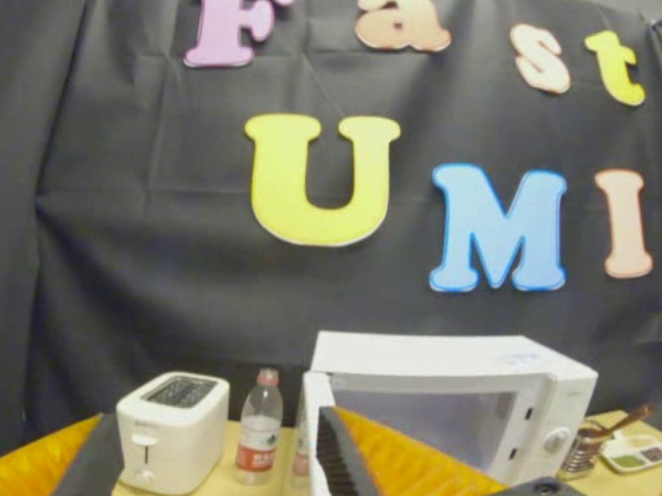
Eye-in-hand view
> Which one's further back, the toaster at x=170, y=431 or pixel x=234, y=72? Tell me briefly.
As for the toaster at x=170, y=431 and pixel x=234, y=72, the farther away is pixel x=234, y=72.
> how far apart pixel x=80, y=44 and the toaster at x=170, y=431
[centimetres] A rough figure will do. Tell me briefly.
The distance of pixel x=80, y=44 from the toaster at x=170, y=431 is about 110 centimetres.
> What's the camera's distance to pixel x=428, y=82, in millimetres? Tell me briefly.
Looking through the camera, pixel x=428, y=82 is about 1006 millimetres away.
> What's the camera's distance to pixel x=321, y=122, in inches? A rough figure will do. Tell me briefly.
Along the camera's viewing axis, pixel x=321, y=122 is 38 inches out.
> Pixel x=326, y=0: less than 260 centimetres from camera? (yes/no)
yes
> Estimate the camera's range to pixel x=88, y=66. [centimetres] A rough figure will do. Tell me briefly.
Measured from the camera, pixel x=88, y=66 is 89 centimetres away.
